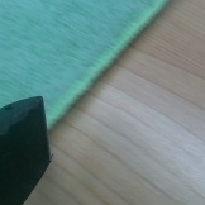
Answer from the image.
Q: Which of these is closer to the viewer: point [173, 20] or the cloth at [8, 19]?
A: Point [173, 20].
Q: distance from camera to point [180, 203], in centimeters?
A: 10cm.
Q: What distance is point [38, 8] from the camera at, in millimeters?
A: 156mm.
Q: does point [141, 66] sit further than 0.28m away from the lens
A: No.
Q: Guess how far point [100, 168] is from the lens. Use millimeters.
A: 112mm.
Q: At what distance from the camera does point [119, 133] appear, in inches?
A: 5in.
